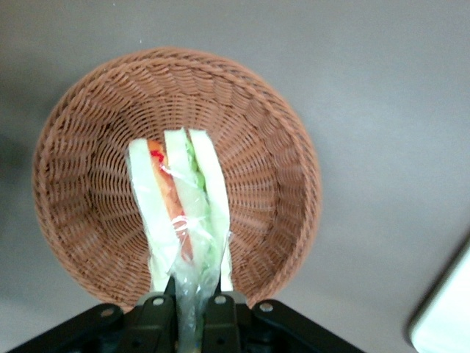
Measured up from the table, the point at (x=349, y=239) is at 0.0 centimeters.
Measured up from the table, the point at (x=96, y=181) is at 1.6 centimeters.
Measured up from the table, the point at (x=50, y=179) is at 4.9 centimeters.
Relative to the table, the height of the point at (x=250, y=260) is 2.1 centimeters.
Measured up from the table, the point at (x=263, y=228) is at 1.6 centimeters.
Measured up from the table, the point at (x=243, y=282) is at 3.9 centimeters.
